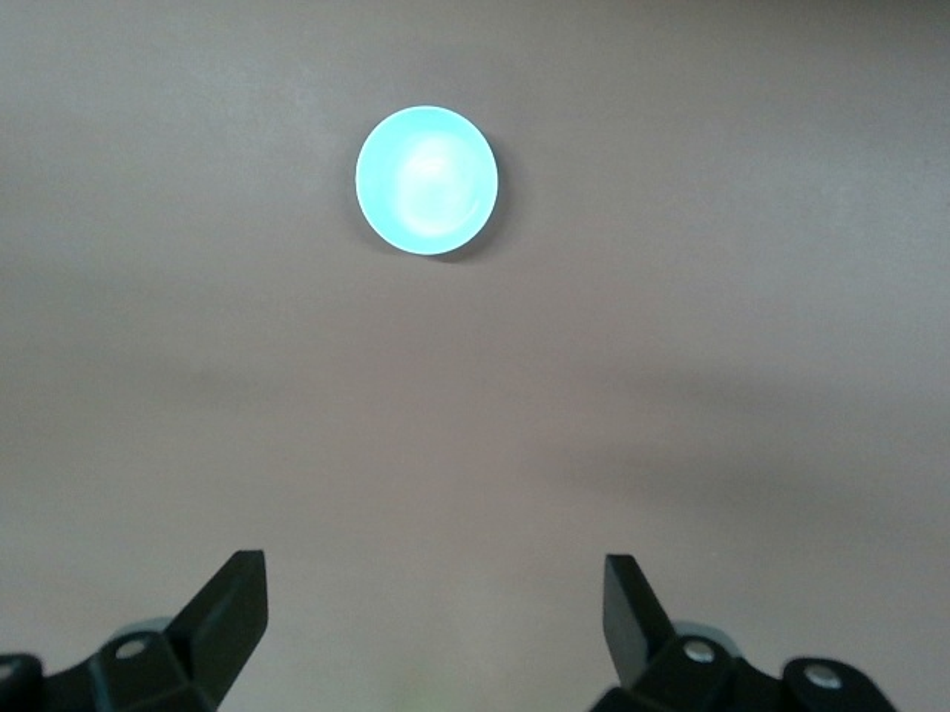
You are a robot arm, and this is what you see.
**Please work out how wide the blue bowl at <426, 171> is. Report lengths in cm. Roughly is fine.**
12 cm

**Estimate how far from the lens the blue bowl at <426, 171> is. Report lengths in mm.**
512 mm

